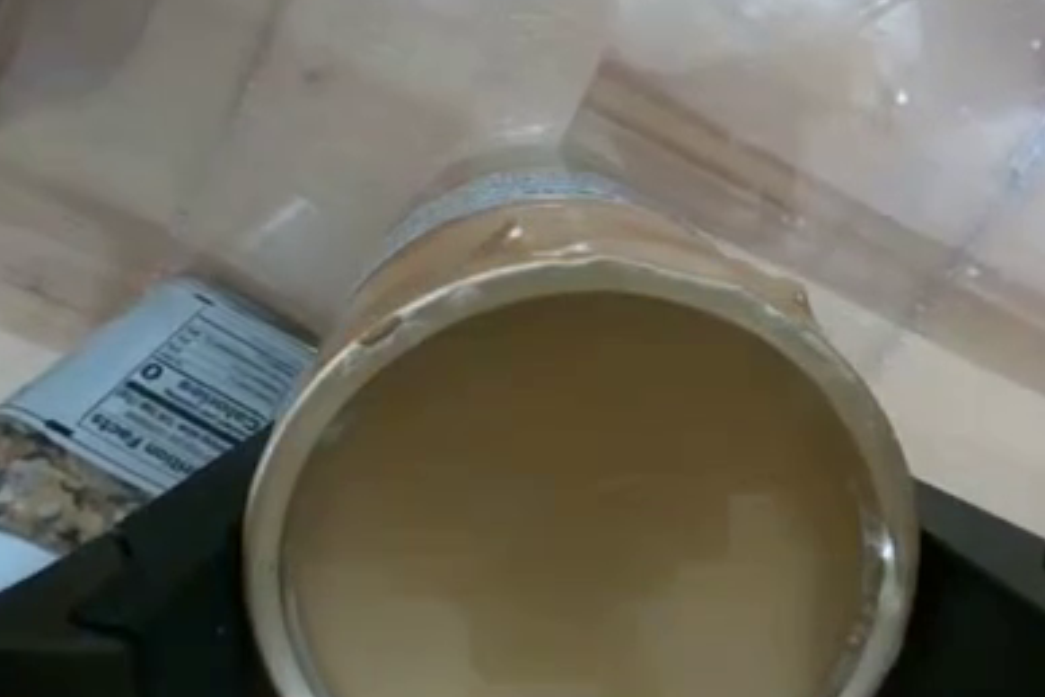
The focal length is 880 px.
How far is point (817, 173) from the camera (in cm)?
17.7
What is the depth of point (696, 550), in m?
0.08
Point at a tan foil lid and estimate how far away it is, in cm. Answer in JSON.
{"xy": [583, 534], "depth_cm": 8.0}
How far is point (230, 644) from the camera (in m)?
0.07
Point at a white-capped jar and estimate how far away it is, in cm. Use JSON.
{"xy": [87, 442], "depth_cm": 12.3}
